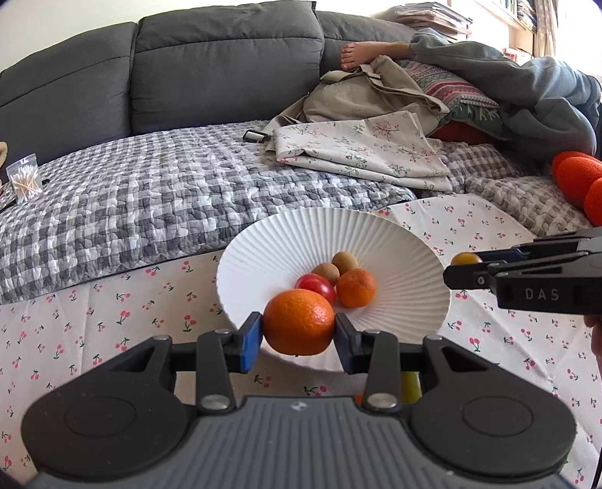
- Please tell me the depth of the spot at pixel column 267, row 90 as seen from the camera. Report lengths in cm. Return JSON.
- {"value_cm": 70.7}
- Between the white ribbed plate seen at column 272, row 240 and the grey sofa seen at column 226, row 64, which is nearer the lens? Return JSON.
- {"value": "white ribbed plate"}
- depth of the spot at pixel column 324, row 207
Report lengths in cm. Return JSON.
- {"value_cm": 34.0}
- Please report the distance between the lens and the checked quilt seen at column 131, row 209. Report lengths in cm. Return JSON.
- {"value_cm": 30.9}
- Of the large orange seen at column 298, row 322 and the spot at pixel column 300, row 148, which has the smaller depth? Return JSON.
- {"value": "large orange seen at column 298, row 322"}
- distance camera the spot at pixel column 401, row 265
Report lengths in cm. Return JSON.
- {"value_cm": 28.3}
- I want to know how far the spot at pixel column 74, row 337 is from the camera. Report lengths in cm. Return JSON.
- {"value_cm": 21.1}
